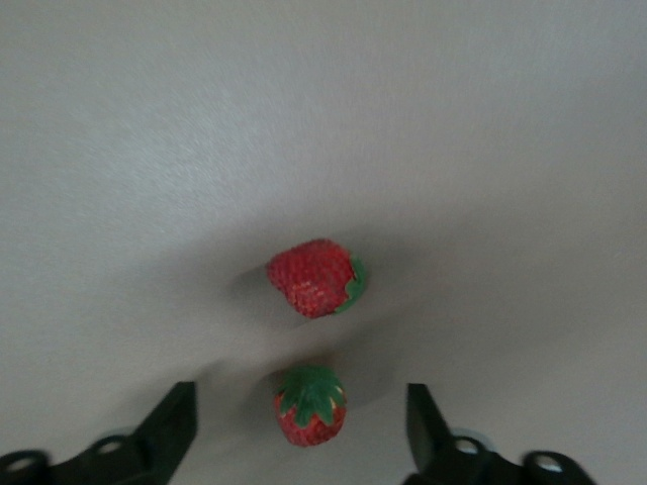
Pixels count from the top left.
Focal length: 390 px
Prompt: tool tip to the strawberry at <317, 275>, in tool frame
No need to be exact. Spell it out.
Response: Right zero inches; up two inches; back zero inches

